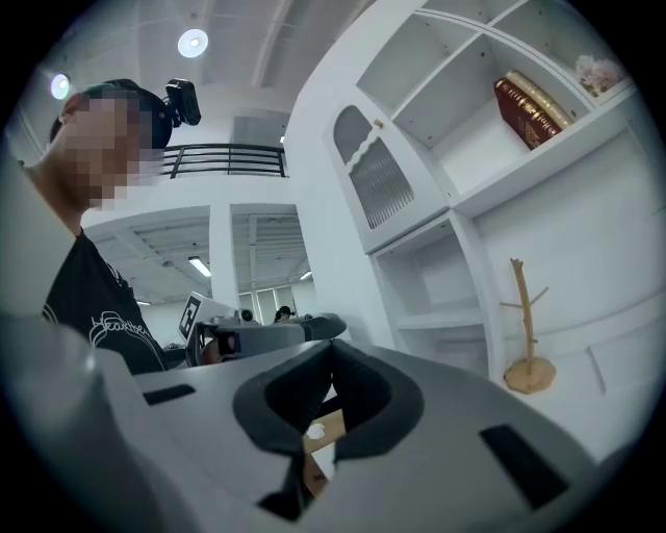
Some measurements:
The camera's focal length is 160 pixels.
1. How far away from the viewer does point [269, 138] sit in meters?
2.88 metres
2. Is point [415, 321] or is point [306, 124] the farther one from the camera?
Point [306, 124]
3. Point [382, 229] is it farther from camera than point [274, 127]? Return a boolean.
False
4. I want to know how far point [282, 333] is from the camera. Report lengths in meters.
0.13 metres
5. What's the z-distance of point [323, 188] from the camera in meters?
1.23 metres
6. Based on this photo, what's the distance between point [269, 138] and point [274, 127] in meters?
0.30 metres
